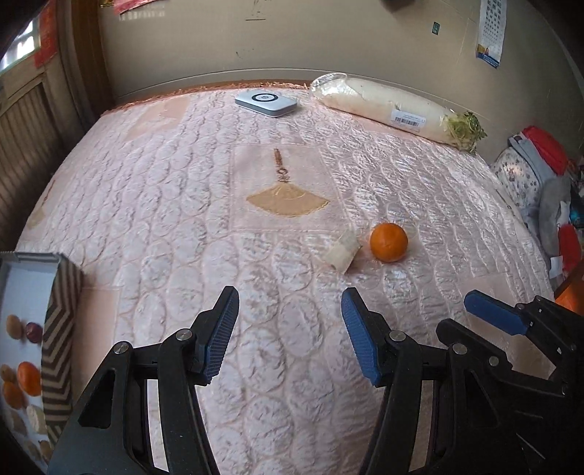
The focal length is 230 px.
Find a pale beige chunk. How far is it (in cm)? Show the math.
Location: (343, 253)
Endpoints: (334, 242), (354, 257)
Size in the image = √((354 − 334)² + (257 − 242)²) = 25 px
Physical size ≈ 1.7 cm
Distance from the camera = focal length × physical size ÷ size in the image = 230 × 1.7 ÷ 25 = 15.6 cm
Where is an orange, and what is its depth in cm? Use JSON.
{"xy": [388, 242], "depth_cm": 16.3}
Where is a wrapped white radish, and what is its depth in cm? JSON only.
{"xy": [394, 108], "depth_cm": 27.9}
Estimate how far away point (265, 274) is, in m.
0.165
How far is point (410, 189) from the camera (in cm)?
23.7
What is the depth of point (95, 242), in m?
0.164
